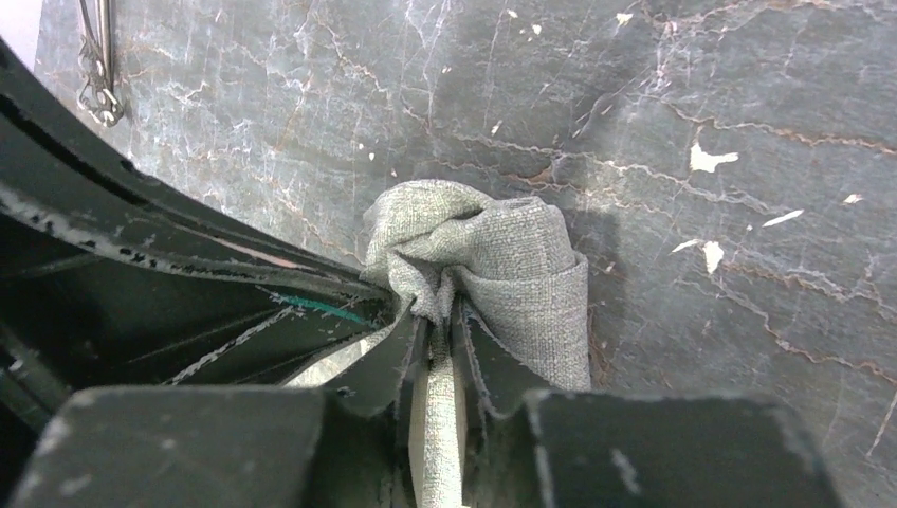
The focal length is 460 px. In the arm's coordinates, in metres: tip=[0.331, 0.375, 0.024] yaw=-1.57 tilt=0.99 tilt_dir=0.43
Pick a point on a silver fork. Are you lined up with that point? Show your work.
Silver fork: pixel (97, 101)
Spot straight below the gripper: (465, 301)
Offset right in the picture: about -0.283 m
Offset up in the picture: about 0.118 m
Picture right, in the arm's axes = (cos(yaw), sin(yaw)) = (cos(-1.57), sin(-1.57)) = (0.001, -1.000)
Picture up, in the arm's axes = (-sin(yaw), cos(yaw)) = (1.000, 0.001)
Move = offset right * picture right + offset up * picture up = -0.283 * (0.001, -1.000) + 0.118 * (1.000, 0.001) = (0.118, 0.283) m
Target = tip + move = (0.331, 0.375) + (0.118, 0.283) = (0.449, 0.658) m
Distance to move = sqrt(0.118^2 + 0.283^2) = 0.307 m
Lined up (within 0.02 m)? 0.307 >= 0.02, so no
